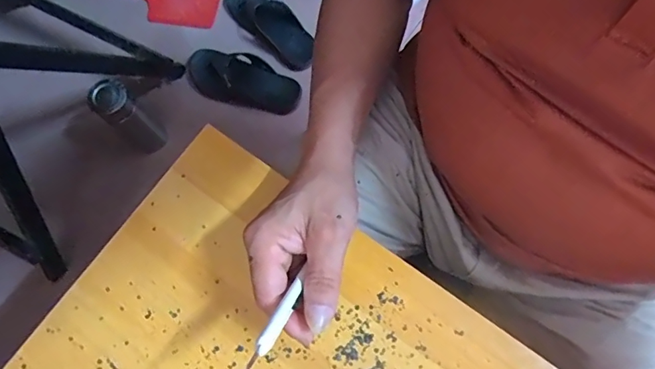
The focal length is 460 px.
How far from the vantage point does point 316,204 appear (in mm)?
314

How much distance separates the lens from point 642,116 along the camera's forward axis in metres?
0.26

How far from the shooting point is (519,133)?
0.32 meters

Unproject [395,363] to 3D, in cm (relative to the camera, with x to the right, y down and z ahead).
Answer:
(5.2, 13.9, 36.0)

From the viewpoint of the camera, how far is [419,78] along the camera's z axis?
0.42 metres

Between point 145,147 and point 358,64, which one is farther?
point 145,147

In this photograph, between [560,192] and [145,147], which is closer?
[560,192]

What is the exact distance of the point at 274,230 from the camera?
1.009ft

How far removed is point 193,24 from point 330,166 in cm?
83.7

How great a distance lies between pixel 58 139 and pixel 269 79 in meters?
0.46

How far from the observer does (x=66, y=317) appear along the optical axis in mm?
371

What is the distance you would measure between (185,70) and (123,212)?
32.4cm

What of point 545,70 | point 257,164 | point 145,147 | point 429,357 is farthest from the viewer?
point 145,147

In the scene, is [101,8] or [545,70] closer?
[545,70]

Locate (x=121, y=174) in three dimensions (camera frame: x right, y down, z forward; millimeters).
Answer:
(-418, -20, 934)

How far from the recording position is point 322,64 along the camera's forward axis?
1.287 ft

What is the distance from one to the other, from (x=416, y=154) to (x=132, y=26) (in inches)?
31.78

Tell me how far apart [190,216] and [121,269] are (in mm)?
70

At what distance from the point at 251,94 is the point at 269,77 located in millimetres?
54

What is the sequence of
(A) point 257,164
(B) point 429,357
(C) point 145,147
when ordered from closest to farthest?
(B) point 429,357
(A) point 257,164
(C) point 145,147

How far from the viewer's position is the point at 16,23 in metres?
0.85

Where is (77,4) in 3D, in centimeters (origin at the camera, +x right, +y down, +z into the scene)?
(-54.4, -39.1, 99.5)

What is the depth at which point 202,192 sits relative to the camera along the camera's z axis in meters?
0.40
